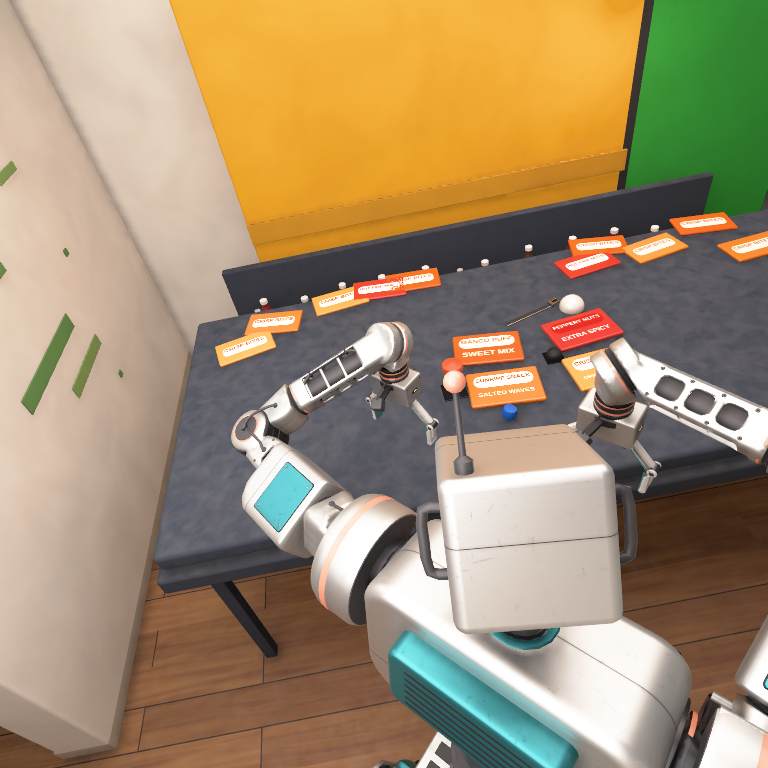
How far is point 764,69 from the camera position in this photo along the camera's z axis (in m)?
2.38

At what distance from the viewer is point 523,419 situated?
1.52 metres

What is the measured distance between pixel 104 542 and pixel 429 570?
1756mm

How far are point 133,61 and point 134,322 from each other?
1077 mm

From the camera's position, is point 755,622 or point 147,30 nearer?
point 755,622

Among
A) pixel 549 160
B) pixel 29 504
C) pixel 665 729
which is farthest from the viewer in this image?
pixel 549 160

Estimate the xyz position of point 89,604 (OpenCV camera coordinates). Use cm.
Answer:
(-95.7, 71.7, 180.0)

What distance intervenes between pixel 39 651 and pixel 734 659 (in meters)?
2.05

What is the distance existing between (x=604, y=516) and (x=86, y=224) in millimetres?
2410

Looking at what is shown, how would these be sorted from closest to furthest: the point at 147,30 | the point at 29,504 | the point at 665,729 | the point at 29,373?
the point at 665,729 < the point at 29,504 < the point at 29,373 < the point at 147,30

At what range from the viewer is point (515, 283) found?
6.487 ft

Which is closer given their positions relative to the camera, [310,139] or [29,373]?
[29,373]

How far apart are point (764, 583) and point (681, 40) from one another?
2.11m

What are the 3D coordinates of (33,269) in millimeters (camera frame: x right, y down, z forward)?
(-1178, -385, 1861)

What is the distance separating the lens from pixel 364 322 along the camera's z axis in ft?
6.38

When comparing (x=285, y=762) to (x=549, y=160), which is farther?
(x=549, y=160)

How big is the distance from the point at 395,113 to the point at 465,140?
33.4 centimetres

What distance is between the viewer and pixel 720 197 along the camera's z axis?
9.097 feet

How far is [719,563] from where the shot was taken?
193.4cm

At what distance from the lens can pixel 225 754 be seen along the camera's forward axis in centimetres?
173.5

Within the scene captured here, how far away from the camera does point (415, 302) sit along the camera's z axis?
6.509 ft

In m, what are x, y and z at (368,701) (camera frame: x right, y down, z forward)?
(-0.050, 1.023, 1.783)

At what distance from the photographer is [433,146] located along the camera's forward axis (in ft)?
7.93
